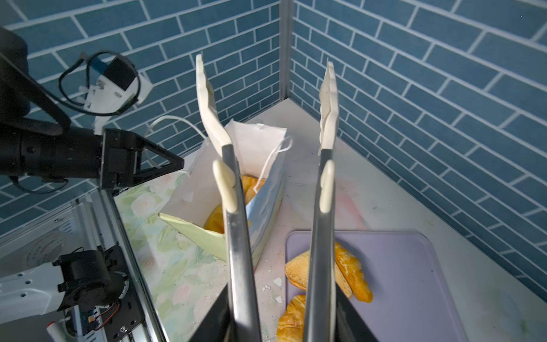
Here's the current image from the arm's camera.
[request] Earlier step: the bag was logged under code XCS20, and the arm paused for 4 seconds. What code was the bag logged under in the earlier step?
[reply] XCS20
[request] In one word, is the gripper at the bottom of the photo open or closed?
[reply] Open
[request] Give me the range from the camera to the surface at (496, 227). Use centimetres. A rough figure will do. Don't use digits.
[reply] forty-six centimetres
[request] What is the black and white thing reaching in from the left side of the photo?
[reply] A robot arm
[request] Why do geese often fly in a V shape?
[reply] Flying in a V helps geese save energy by using the lift from the bird ahead.
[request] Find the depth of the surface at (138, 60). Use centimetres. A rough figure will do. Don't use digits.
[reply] forty-seven centimetres
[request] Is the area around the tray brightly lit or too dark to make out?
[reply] Brightly lit
